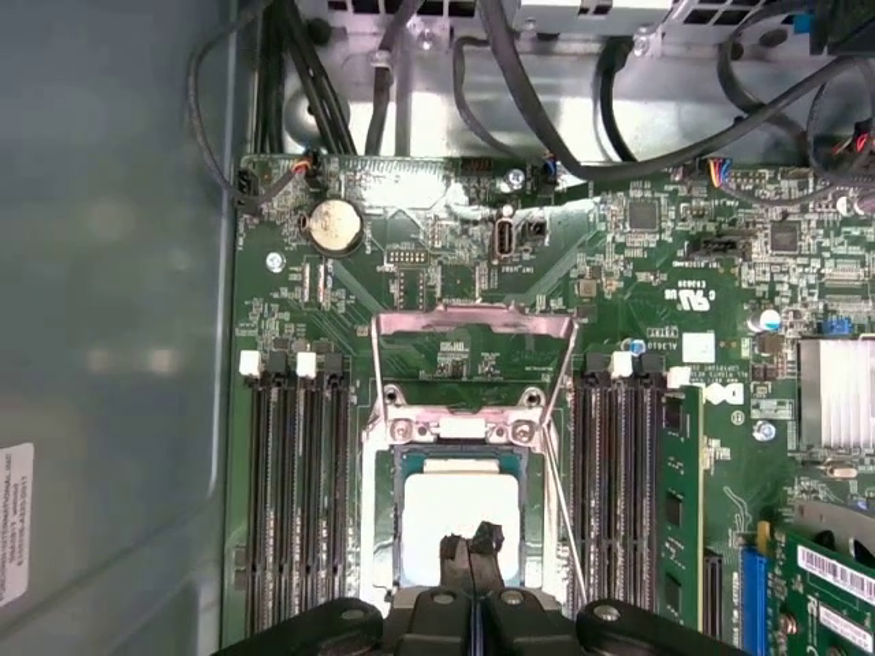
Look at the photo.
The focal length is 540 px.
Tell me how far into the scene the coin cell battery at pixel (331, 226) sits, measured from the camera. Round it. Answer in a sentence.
From the viewpoint of this photo, the coin cell battery at pixel (331, 226) is 21 centimeters away.
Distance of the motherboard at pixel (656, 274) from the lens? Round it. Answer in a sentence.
In this image, the depth of the motherboard at pixel (656, 274) is roughly 22 centimeters.
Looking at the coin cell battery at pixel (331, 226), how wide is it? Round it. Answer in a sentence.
The coin cell battery at pixel (331, 226) measures 2 centimeters across.
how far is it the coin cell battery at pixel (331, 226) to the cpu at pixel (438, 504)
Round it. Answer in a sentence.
Going straight from the coin cell battery at pixel (331, 226) to the cpu at pixel (438, 504) covers 11 centimeters.
